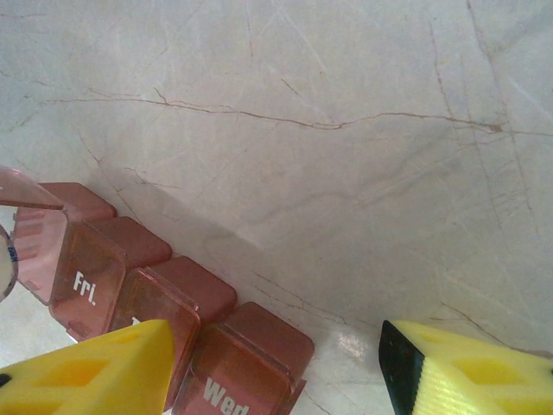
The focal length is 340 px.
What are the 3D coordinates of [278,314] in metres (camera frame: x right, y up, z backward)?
(0.002, -0.033, -0.106)

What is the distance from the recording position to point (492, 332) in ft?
0.270

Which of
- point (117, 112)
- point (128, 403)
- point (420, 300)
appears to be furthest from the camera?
point (117, 112)

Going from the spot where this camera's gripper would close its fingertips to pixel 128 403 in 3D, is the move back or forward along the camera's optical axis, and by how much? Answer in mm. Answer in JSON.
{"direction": "back", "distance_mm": 26}

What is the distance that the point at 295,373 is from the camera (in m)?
0.088

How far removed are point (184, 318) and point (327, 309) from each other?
0.041 metres

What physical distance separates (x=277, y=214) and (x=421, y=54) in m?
0.056

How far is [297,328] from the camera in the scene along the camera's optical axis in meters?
0.104

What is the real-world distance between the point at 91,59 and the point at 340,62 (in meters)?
0.095

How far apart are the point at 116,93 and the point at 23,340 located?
0.436 feet

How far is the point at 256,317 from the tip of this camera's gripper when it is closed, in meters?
0.011

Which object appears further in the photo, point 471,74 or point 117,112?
point 117,112

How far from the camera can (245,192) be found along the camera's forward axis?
0.106 metres

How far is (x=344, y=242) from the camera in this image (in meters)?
0.095

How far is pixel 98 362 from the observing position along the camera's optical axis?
0.228 ft

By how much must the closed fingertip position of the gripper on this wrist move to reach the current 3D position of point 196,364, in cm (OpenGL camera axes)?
(-2.2, -0.8, -0.1)

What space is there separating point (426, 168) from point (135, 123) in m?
0.097

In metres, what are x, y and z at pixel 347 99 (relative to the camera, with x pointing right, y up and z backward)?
(0.020, 0.029, -0.090)

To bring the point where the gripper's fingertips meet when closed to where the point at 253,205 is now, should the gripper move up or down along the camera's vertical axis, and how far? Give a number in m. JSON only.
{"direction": "up", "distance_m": 0.036}

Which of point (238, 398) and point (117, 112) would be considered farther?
point (117, 112)

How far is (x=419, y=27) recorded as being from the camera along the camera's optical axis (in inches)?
3.18

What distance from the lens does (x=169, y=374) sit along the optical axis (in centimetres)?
9.0

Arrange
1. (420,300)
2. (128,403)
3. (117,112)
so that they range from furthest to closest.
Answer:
1. (117,112)
2. (420,300)
3. (128,403)

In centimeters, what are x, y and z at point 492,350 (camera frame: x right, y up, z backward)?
(4.6, -3.0, -7.0)

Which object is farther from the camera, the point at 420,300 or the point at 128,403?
the point at 420,300

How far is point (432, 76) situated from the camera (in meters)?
0.081

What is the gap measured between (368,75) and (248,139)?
38 millimetres
